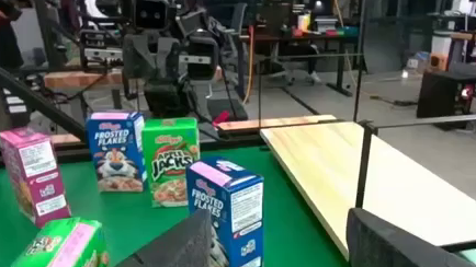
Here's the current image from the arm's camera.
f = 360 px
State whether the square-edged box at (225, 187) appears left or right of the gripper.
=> left
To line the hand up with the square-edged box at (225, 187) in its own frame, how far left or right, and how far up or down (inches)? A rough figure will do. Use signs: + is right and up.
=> -1, -3
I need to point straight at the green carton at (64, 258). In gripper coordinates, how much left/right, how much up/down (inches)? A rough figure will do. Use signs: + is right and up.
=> -5, -3
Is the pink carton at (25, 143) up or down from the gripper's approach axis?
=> down
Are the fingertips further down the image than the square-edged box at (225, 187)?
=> yes
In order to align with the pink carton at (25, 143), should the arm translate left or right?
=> left
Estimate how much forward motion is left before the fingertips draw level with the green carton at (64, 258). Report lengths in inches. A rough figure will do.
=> 4
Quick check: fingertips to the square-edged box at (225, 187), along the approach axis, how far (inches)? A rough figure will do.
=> 8
